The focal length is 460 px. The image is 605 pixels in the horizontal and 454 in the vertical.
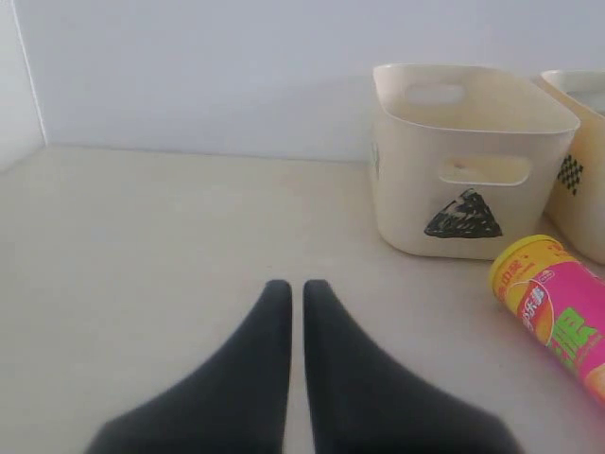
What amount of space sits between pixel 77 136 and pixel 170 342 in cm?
46.4

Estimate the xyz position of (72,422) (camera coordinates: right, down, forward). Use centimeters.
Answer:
(-15.2, 14.4, 31.4)

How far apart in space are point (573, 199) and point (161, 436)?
0.54m

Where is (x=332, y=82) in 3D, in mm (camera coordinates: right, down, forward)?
(43, -168, 635)

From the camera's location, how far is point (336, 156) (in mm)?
694

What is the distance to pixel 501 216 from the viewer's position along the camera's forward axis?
0.45 m

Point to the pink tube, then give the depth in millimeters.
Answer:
(560,307), 345 millimeters

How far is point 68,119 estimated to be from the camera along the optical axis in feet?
2.30

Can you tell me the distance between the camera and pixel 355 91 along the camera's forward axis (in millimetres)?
639

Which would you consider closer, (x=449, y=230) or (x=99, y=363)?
(x=99, y=363)

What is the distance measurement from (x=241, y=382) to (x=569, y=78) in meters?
0.64

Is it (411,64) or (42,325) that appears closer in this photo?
(42,325)

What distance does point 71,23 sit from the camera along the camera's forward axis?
2.049 feet

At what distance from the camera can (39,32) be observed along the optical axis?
0.64m

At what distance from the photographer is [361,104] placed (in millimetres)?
648

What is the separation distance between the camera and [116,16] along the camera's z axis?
2.017ft

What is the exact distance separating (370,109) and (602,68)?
293 millimetres

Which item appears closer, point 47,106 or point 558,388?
point 558,388
